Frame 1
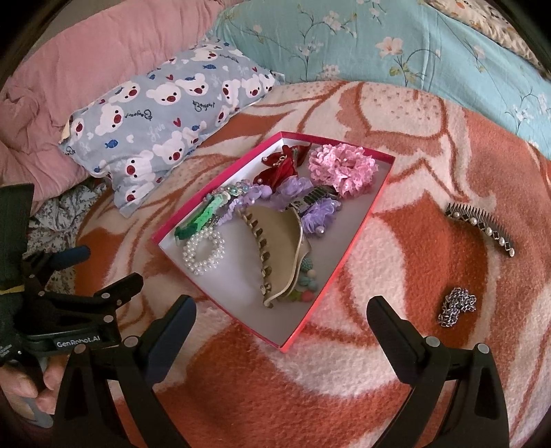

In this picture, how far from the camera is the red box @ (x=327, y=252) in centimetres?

21.2 centimetres

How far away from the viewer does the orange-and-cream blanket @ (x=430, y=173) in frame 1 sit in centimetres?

26.8 centimetres

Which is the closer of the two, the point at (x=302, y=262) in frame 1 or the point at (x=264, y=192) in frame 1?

The point at (x=302, y=262) in frame 1

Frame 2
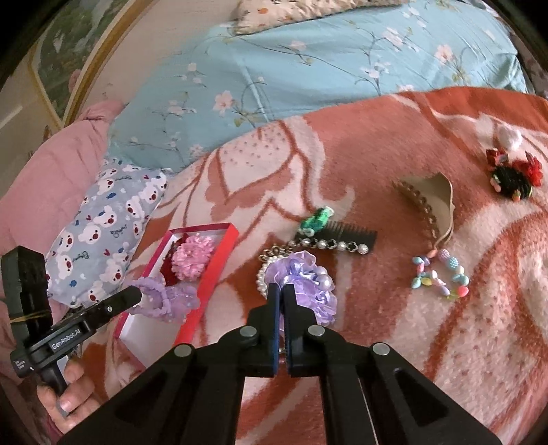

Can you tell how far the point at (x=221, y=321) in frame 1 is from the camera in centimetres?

18.2 centimetres

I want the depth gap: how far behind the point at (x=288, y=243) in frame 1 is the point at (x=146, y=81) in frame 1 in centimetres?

10.5 centimetres

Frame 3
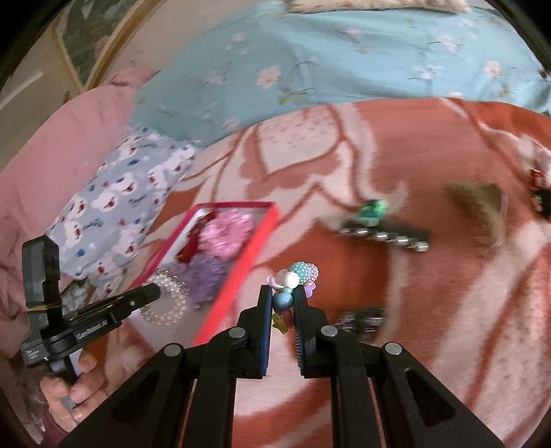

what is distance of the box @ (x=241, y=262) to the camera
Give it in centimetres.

27.4 centimetres

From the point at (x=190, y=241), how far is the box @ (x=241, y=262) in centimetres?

13.5 centimetres

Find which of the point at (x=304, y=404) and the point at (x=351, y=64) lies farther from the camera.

The point at (x=351, y=64)

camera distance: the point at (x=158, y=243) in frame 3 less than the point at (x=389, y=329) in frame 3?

No

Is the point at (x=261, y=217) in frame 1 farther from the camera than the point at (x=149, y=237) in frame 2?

No

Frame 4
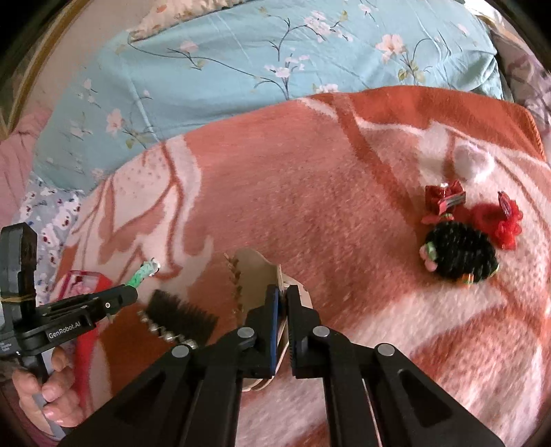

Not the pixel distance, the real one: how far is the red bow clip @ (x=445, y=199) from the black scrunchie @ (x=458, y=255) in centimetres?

6.0 centimetres

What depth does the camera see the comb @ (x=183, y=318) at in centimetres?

18.2 centimetres

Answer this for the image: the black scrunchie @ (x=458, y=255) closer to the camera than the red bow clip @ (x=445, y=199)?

Yes

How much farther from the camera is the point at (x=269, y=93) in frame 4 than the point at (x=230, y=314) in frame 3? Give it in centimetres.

5.4 centimetres

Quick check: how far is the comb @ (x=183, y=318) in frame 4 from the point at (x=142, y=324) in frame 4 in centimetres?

9.4 centimetres

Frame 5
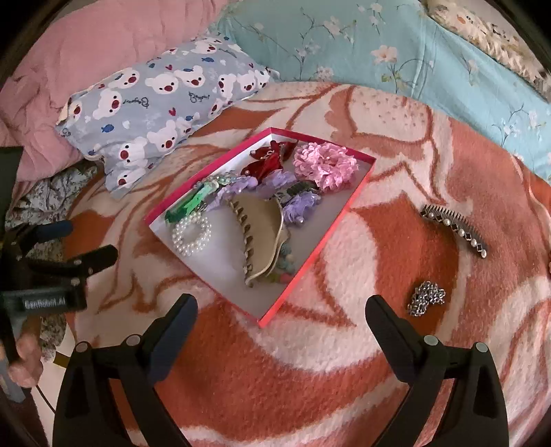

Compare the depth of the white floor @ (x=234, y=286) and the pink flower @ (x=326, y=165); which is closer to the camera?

The white floor

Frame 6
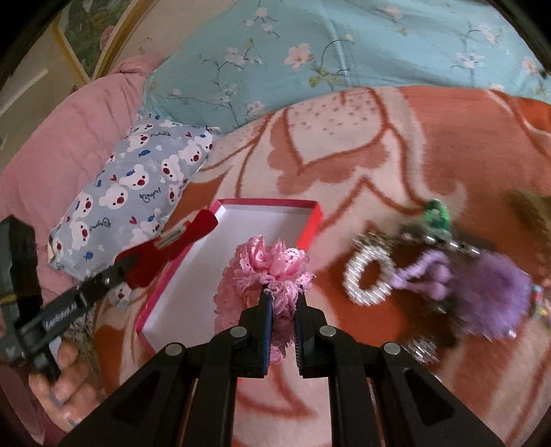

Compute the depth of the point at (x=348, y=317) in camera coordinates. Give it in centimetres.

19.3 centimetres

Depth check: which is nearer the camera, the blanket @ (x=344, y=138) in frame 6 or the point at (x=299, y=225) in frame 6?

The point at (x=299, y=225) in frame 6

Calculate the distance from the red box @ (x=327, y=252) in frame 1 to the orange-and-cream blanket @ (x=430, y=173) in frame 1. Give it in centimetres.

23.5 centimetres

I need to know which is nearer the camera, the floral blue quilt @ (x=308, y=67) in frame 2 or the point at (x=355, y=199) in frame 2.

The point at (x=355, y=199) in frame 2

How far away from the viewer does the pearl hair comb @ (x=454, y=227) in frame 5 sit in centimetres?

21.4 centimetres

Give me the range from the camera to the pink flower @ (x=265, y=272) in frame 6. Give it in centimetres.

11.7 centimetres

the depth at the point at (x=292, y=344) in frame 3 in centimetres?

21.1 centimetres

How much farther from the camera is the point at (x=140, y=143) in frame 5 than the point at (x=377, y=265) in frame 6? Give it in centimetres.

12.6 centimetres

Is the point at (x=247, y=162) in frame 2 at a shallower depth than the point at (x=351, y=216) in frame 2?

No

